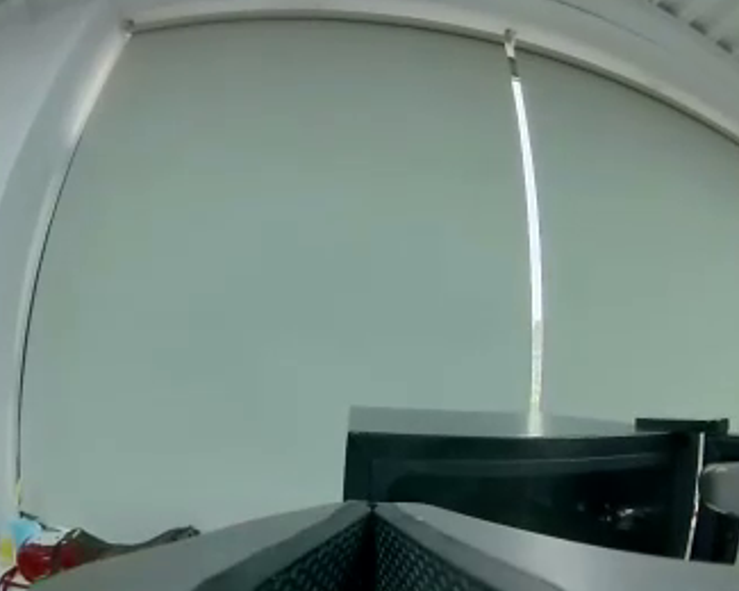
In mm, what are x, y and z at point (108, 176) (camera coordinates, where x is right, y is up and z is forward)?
(-965, 462, 1077)

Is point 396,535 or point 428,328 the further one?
point 428,328

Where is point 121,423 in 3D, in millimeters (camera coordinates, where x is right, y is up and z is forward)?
(-776, -387, 889)

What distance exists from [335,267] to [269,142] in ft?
1.71

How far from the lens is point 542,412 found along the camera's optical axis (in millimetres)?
989

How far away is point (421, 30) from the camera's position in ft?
4.35

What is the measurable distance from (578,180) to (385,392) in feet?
3.56

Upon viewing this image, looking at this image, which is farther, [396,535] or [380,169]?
[380,169]

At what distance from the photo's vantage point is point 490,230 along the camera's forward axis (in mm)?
1114

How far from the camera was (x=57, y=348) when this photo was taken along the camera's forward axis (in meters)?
0.92

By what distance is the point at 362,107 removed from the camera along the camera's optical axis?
119.3 cm

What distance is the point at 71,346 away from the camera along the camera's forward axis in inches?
36.63

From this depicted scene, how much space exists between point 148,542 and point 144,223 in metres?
1.01

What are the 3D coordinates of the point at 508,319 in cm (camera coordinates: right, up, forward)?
(44.3, -7.2, 104.9)

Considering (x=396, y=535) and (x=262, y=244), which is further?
(x=262, y=244)

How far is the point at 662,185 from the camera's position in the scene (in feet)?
4.09

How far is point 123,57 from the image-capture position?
1.22 m

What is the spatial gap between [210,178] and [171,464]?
3.063ft

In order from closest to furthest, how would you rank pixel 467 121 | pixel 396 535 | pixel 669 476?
pixel 396 535 → pixel 669 476 → pixel 467 121

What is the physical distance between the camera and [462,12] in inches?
49.49

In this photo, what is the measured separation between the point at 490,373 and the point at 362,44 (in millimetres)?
1376

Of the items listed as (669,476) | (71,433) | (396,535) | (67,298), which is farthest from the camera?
(67,298)

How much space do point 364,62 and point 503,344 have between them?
3.910 feet
